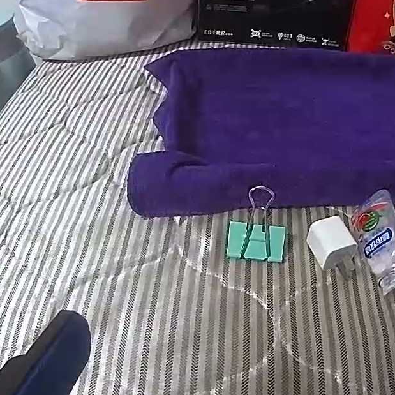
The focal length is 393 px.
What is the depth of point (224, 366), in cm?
22.9
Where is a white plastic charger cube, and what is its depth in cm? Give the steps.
Position in the image: (331, 244)
Edge pixels: (314, 257), (353, 238)
Size in the image = √((353 − 314)² + (257 − 238)²) = 43 px
True size ≈ 3.2 cm
Distance = focal length × true size ÷ size in the image = 393 × 3.2 ÷ 43 = 29.2 cm
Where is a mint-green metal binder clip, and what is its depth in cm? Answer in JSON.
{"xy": [256, 239], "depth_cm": 28.5}
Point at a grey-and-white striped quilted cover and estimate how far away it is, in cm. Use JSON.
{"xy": [197, 366], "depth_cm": 22.8}
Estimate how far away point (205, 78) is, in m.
0.425
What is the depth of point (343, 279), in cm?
28.2
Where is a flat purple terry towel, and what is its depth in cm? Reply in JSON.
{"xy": [319, 123], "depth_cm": 40.0}
